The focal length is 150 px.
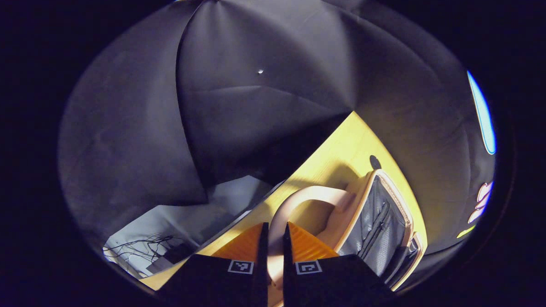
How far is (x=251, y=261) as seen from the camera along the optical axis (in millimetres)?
64

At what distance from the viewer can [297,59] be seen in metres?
0.24

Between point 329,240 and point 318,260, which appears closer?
point 318,260

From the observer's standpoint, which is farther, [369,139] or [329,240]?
[369,139]

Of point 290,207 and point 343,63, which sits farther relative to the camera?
point 343,63

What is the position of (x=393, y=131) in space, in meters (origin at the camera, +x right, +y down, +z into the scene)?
(0.337, -0.073, 0.307)

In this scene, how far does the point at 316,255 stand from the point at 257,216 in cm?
10.8

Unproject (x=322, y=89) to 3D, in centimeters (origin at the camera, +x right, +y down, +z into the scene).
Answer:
(12.0, -17.8, 31.0)

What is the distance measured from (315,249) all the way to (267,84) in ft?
1.10

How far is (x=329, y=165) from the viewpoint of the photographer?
251 mm

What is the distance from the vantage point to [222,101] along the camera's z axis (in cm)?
29.1

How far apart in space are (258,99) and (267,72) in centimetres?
7.8

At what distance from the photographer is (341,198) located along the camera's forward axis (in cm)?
16.4

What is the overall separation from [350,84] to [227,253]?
0.41 meters

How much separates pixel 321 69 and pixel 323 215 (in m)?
0.32

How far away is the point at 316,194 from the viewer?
157 millimetres

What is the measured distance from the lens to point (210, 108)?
0.952 ft

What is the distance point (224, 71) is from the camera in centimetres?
23.1

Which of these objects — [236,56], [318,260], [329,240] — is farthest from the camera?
[236,56]

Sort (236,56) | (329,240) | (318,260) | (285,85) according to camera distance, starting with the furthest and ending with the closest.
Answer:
(285,85) → (236,56) → (329,240) → (318,260)

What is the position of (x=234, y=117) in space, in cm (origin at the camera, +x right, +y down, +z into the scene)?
(-9.3, -9.8, 33.5)

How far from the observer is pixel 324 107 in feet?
1.18

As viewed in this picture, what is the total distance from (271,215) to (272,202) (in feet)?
0.07
